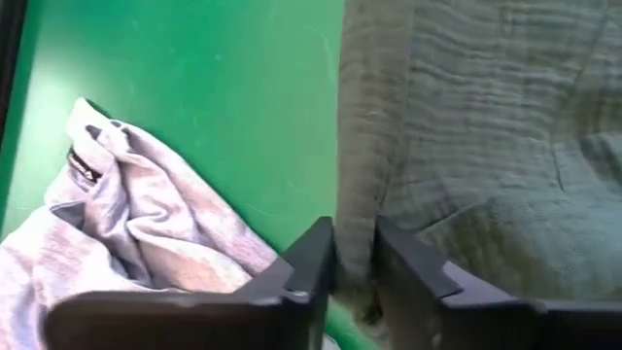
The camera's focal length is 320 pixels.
<question>Which is at a greater distance from the camera, point (278, 204) or point (422, 330)?</question>
<answer>point (278, 204)</answer>
<question>nearer the camera? point (476, 109) or point (73, 46)</question>
<answer>point (476, 109)</answer>
<question>Checking: how far is point (436, 102) from my camera right now? Give it in cm.</question>
<answer>15.3</answer>
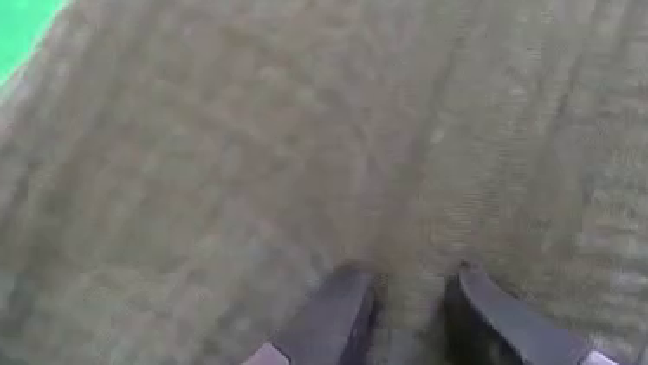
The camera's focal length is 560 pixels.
<question>Checking: how far is point (181, 251) from my camera right now? Give it in cm.</question>
<answer>10.0</answer>
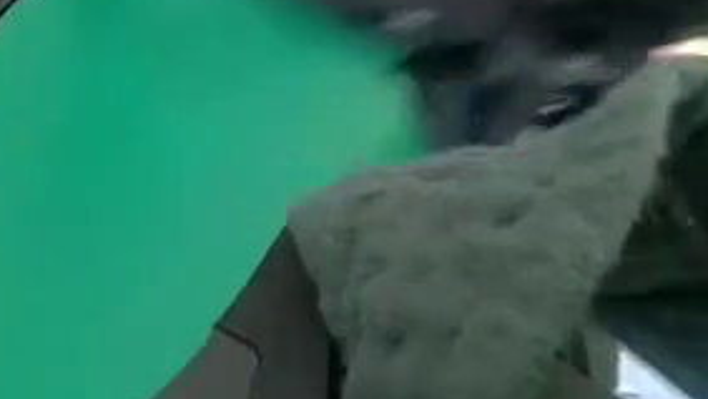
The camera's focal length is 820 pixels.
<question>Checking: how far is point (239, 365) from my camera right now? Give it in cm.</question>
<answer>6.8</answer>
